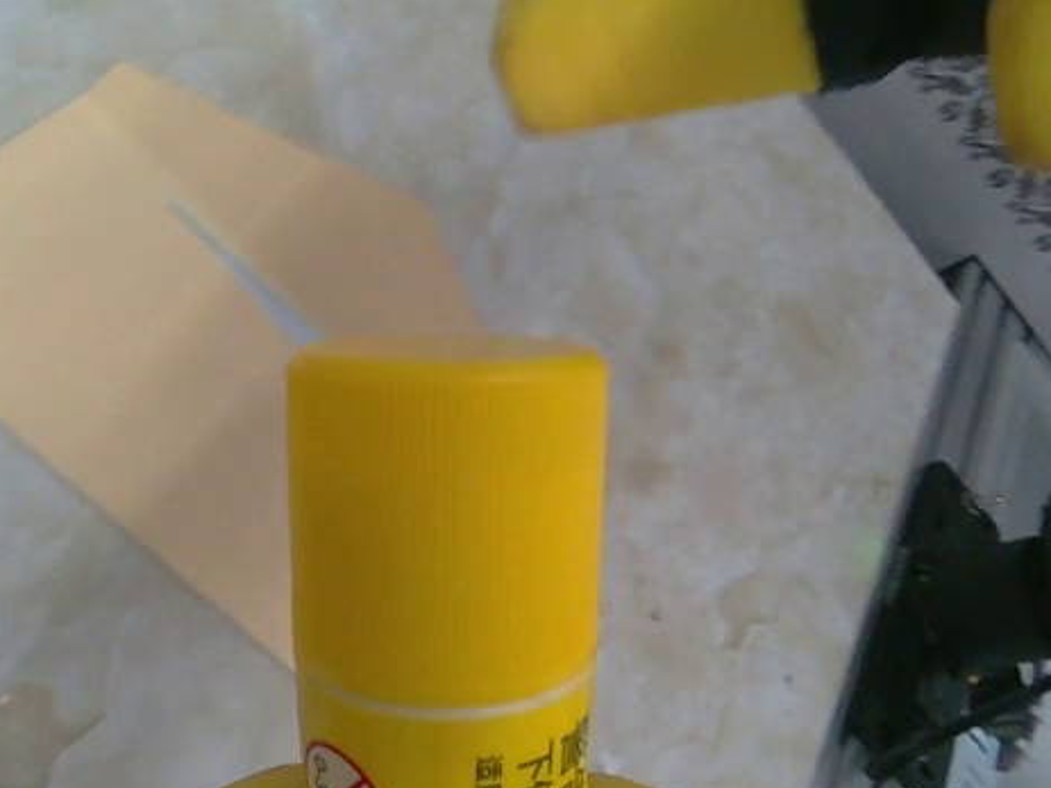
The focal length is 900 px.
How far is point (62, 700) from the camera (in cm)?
25.4
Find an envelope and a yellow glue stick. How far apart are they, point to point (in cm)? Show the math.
Envelope: pixel (121, 275), depth ≈ 29.8 cm
Yellow glue stick: pixel (443, 455), depth ≈ 6.0 cm
Gap in the image plane ≈ 12.8 cm
Depth gap = 29.8 − 6.0 = 23.8 cm
Straight-line distance = √(gap in the image plane² + depth gap²) = √(12.8² + 23.8²) = 27.0 cm
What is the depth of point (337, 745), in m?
0.069
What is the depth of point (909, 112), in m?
0.610
